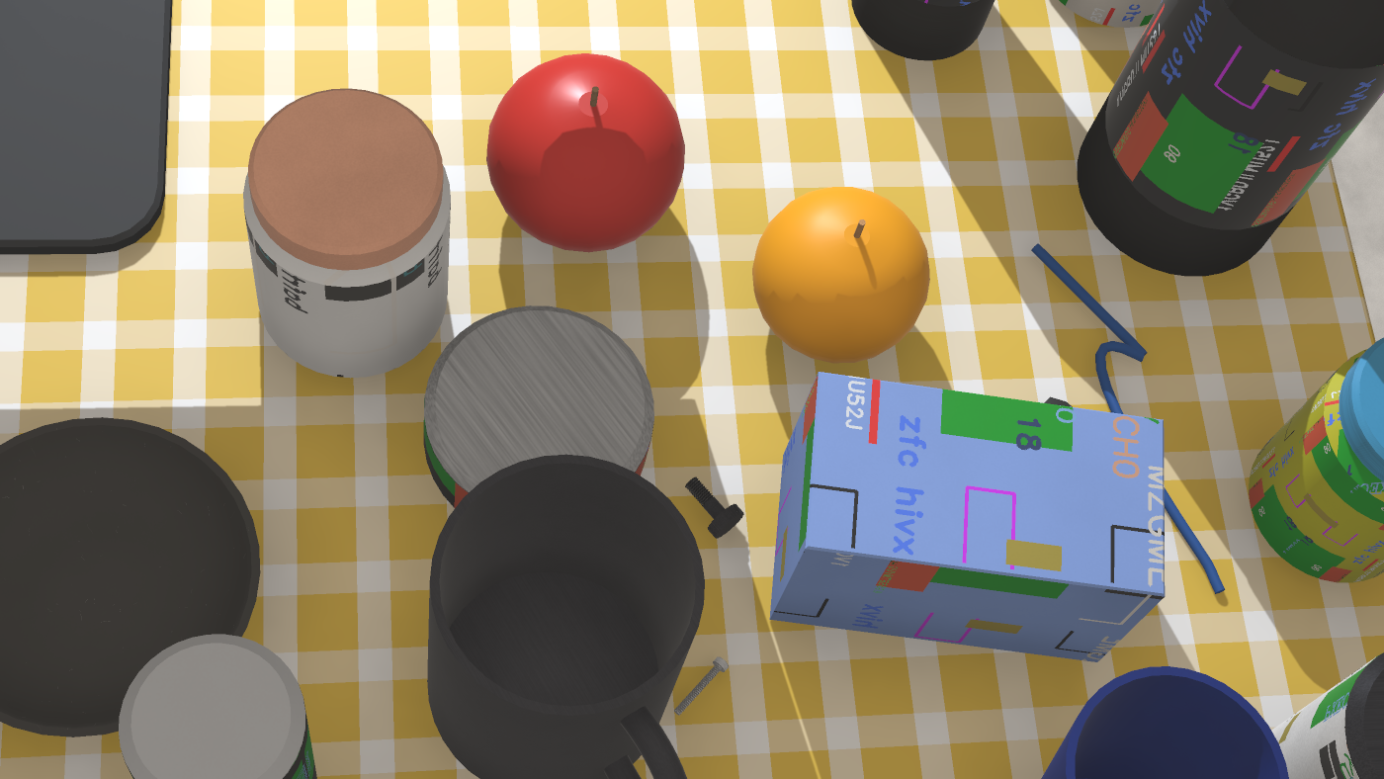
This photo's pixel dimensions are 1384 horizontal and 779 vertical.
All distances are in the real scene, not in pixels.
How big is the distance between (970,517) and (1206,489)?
0.490 feet

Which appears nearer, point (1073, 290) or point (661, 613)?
point (661, 613)

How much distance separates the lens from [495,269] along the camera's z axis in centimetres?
81.0

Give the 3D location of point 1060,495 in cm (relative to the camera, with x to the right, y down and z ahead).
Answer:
(12.9, 3.7, 71.3)

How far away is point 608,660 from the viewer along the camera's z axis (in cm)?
74.4

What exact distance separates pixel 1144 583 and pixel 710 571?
163 mm

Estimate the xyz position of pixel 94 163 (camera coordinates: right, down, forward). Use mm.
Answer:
(-233, -88, 796)

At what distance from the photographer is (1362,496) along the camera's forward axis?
730 millimetres

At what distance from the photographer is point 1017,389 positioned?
0.817m

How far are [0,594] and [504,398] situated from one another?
192mm

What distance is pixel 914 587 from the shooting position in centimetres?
71.7

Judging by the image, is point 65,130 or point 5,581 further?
point 65,130

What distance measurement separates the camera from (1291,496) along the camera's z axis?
768 mm

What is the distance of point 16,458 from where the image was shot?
73.0 cm

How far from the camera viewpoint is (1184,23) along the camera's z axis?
2.439 ft

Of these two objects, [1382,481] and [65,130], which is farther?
[65,130]

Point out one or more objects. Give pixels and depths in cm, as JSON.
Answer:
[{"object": "bolt", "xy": [702, 684], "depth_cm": 74.5}]

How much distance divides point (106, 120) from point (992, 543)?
38.4 cm
